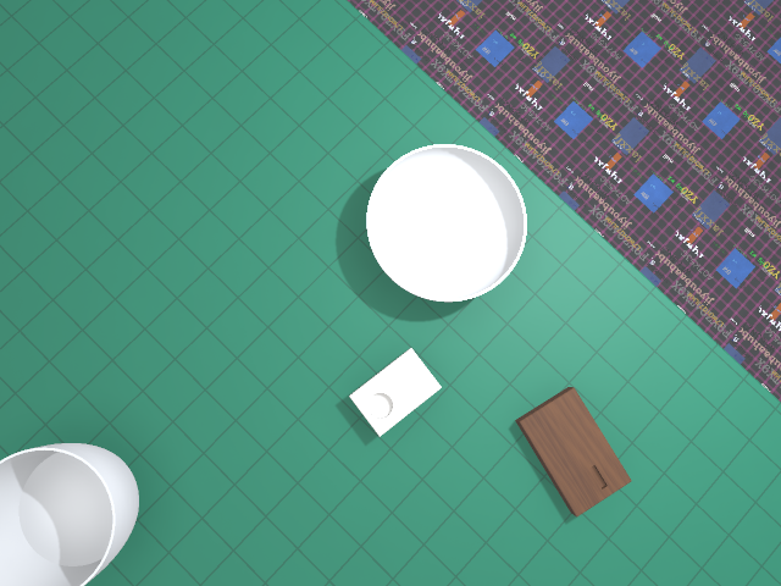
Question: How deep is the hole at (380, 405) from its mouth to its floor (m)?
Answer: 0.004

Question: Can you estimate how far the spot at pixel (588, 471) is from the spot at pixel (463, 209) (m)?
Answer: 0.232

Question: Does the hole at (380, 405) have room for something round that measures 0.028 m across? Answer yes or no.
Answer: no

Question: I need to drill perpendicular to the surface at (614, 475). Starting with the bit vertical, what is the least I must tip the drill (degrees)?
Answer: 0

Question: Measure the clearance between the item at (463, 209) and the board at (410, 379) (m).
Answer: 0.041

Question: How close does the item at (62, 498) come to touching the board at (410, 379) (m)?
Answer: 0.173

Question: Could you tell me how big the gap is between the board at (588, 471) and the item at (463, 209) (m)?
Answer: 0.102

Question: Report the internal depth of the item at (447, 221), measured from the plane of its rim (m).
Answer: 0.033

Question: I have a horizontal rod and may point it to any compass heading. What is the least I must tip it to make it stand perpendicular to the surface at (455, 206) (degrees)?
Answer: 90

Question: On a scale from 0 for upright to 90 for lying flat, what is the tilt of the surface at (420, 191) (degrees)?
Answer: 60

